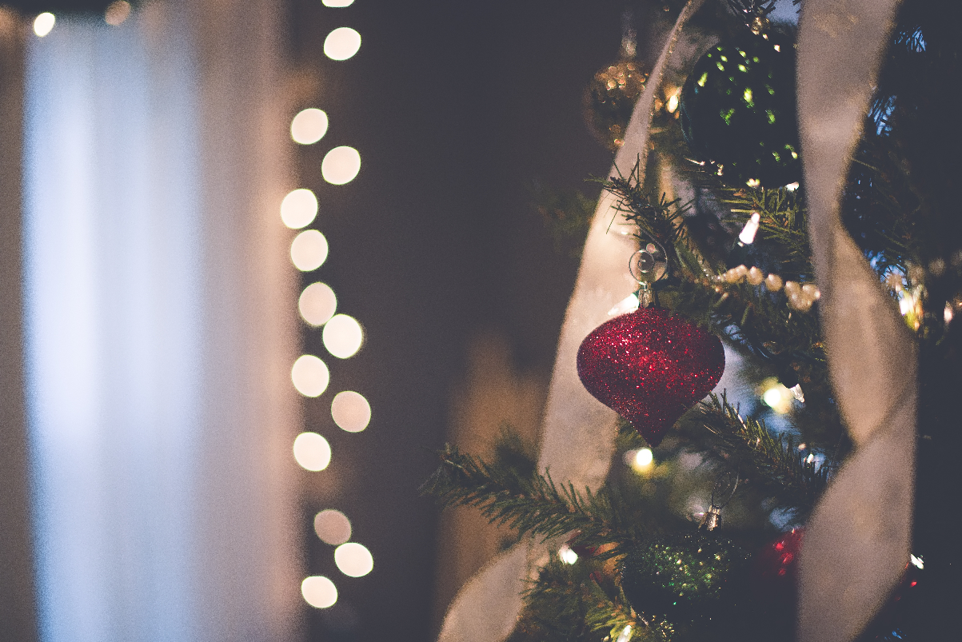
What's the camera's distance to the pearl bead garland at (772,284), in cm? It's roughly 36.5 centimetres from the lens.
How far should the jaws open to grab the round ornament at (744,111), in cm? My estimate is 7.0 centimetres.
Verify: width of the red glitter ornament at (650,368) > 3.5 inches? nope
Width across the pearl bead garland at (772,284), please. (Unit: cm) Close to 0.9 centimetres.
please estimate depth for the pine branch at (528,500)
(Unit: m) Roughly 0.360 metres from the viewpoint.
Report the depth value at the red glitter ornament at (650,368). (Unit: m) Its depth is about 0.326 metres.
